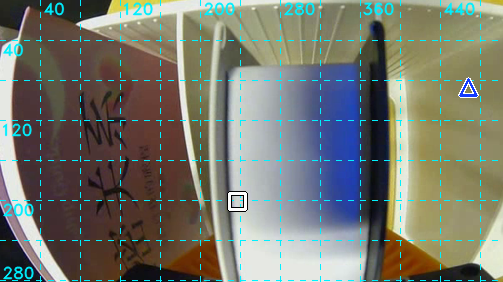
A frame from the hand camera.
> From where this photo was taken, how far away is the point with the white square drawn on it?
about 0.073 m
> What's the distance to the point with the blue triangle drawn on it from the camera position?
about 0.139 m
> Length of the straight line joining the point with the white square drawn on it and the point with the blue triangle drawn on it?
about 0.177 m
